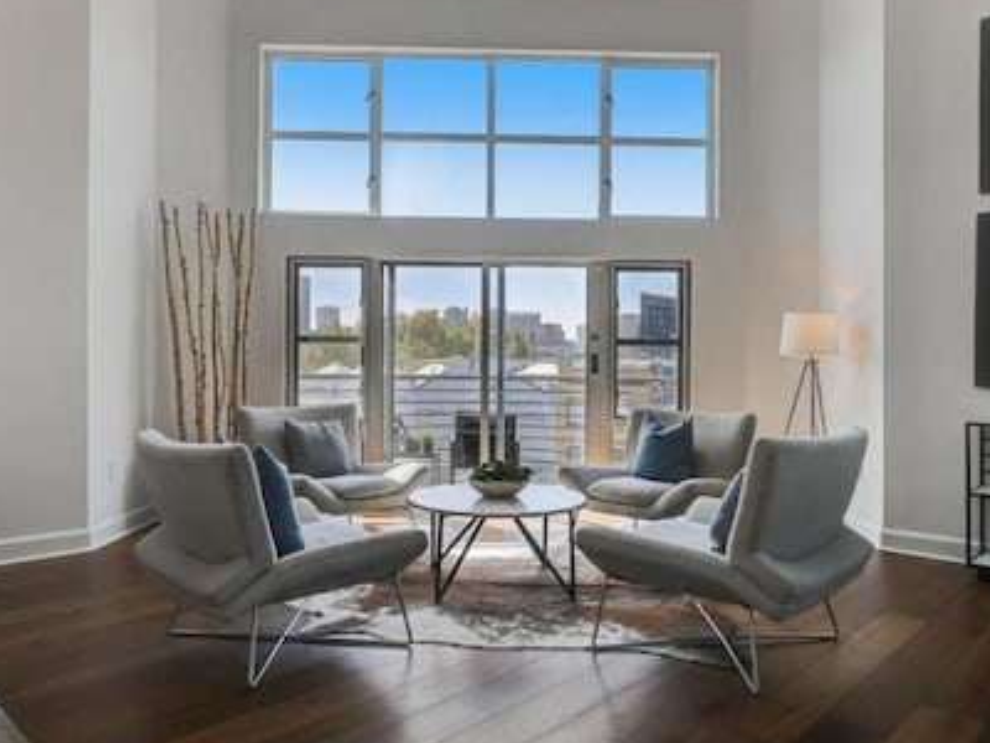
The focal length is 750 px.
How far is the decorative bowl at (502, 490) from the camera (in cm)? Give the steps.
Endpoints: (468, 483), (529, 483)
True size ≈ 30.7 cm
Size in pixels = 529 - 468 = 61 px
Depth = focal length · true size / size in pixels = 750 · 30.7 / 61 = 377.5 cm
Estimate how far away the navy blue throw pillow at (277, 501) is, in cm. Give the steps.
Endpoints: (263, 445), (289, 555)
True size ≈ 40.4 cm
Size in pixels = √((289 - 263)² + (555 - 445)²) = 113 px
Depth = focal length · true size / size in pixels = 750 · 40.4 / 113 = 268.1 cm
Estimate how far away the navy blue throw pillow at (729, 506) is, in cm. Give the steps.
Endpoints: (740, 470), (717, 552)
True size ≈ 31.3 cm
Size in pixels = √((740 - 717)² + (552 - 470)²) = 85 px
Depth = focal length · true size / size in pixels = 750 · 31.3 / 85 = 276.2 cm
